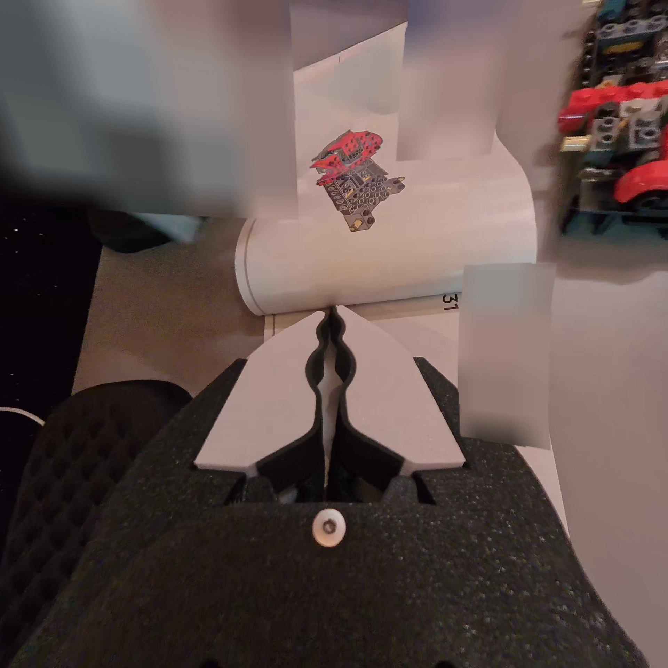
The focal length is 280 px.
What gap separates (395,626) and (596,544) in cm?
10.2

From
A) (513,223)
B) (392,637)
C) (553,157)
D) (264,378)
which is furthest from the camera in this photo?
(553,157)

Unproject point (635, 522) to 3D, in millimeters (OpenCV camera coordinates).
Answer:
(100, 63, 93)

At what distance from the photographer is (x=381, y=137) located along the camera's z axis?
15.9cm

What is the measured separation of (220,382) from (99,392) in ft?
0.45

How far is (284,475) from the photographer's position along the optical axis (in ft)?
0.23

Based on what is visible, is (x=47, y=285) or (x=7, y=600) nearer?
(x=7, y=600)

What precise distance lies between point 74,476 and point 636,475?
258 mm

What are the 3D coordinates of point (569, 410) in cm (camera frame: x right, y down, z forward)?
(8.9, 2.9, 10.6)

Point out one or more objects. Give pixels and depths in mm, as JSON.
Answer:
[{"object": "white paper instruction booklet", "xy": [379, 260], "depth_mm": 124}, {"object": "pale desk", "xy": [607, 397], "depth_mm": 104}]

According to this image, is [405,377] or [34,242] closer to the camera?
[405,377]

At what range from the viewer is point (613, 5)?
5.03 inches

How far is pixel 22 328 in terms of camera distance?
0.609ft

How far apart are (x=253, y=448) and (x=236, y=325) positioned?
11.4cm

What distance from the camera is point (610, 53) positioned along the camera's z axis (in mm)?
129

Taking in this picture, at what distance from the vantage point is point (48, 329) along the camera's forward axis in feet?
0.65

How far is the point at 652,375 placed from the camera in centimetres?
10.1

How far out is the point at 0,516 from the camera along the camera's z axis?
0.17m
